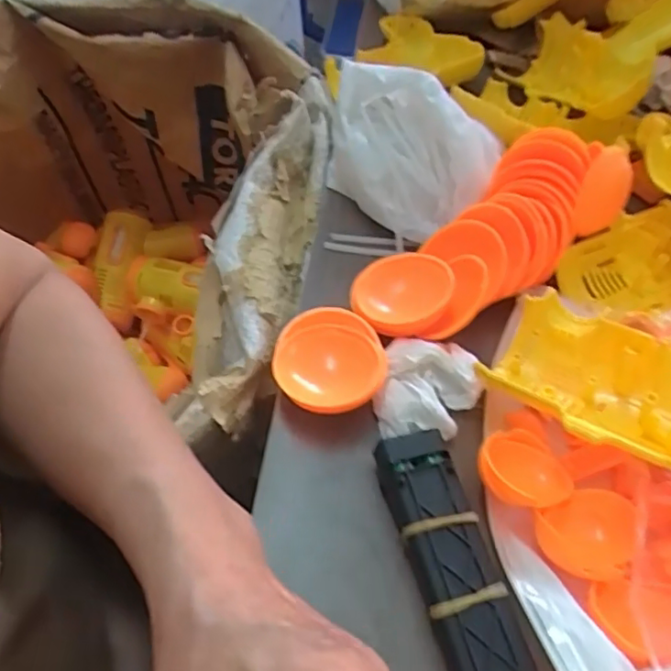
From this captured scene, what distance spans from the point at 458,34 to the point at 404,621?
51.3 cm

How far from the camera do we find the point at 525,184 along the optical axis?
369 mm

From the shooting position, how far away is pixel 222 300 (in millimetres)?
376

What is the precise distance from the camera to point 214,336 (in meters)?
0.373

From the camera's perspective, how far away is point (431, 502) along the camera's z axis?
0.265 metres

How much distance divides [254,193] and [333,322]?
13.4cm

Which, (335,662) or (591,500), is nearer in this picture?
(335,662)

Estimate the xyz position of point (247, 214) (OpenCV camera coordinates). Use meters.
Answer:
(-0.059, -0.081, 0.397)

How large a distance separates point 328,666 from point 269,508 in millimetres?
104

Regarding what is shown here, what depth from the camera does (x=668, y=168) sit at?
1.254ft

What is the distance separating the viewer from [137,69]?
0.519 m

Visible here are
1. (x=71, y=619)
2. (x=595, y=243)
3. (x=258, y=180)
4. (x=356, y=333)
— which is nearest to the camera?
(x=71, y=619)

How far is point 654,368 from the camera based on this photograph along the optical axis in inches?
11.08

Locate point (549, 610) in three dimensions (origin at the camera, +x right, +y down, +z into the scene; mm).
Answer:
(85, 109, 236)

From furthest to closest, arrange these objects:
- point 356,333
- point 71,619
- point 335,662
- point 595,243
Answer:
point 595,243, point 356,333, point 71,619, point 335,662

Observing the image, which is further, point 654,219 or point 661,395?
point 654,219

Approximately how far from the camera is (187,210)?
77.0 centimetres

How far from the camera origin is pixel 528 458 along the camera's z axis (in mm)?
286

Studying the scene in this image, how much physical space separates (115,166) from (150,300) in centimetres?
20.4

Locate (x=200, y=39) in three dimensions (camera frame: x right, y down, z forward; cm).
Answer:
(-11.5, -25.1, 50.6)

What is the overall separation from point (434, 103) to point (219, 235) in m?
0.161

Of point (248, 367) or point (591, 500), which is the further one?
point (248, 367)

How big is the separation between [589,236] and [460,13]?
11.97 inches
